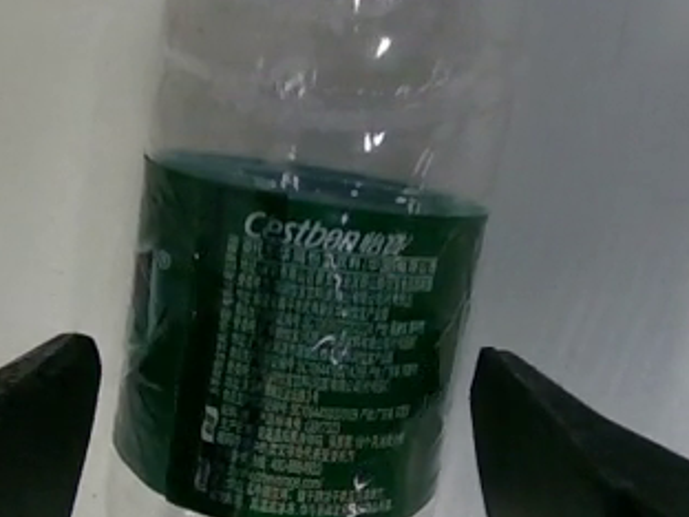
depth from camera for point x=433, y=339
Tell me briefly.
14.2 centimetres or so.

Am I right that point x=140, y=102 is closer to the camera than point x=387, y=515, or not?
nope

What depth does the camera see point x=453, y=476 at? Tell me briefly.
20.0 centimetres or so.

